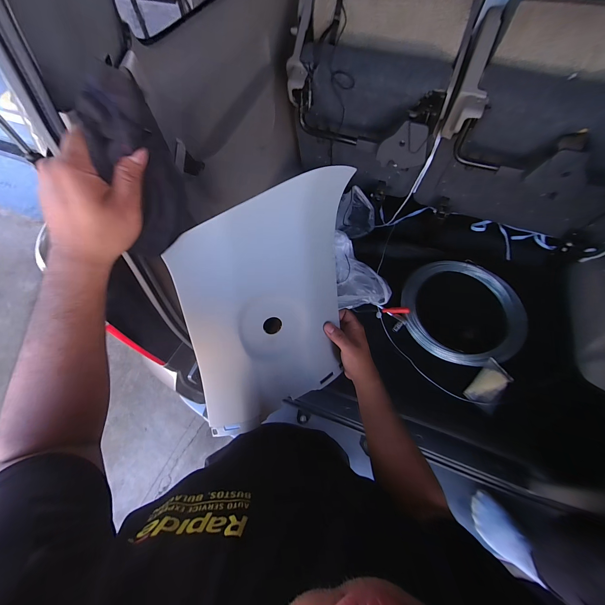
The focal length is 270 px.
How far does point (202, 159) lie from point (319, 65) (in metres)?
0.455

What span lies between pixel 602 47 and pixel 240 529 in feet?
3.919

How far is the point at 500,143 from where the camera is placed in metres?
0.791

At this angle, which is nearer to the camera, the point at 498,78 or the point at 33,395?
the point at 33,395

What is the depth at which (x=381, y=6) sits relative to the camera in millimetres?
703

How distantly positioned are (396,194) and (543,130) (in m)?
0.492

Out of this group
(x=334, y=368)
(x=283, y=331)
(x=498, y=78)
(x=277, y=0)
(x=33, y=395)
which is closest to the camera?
(x=33, y=395)

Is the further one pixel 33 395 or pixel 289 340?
pixel 289 340

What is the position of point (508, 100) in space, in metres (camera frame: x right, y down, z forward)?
(0.553, -0.541, 0.734)

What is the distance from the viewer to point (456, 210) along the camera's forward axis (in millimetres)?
1159

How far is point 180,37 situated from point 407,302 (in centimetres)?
95.4

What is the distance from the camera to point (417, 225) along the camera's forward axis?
45.86 inches

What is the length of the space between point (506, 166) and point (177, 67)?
89.2 cm

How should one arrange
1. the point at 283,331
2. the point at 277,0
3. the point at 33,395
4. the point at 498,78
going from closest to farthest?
1. the point at 33,395
2. the point at 283,331
3. the point at 498,78
4. the point at 277,0

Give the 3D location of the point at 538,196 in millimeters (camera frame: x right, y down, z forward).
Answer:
(715, -322, 831)

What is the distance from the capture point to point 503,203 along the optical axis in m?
1.020

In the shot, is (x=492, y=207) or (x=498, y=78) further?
(x=492, y=207)

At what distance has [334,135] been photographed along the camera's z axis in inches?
34.99

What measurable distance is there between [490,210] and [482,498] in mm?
1032

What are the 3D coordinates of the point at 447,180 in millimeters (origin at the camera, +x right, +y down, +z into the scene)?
(534, -451, 1013)

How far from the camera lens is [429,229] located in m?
1.107

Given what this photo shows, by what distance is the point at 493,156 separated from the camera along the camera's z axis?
0.819m

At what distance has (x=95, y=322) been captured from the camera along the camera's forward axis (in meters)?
0.294
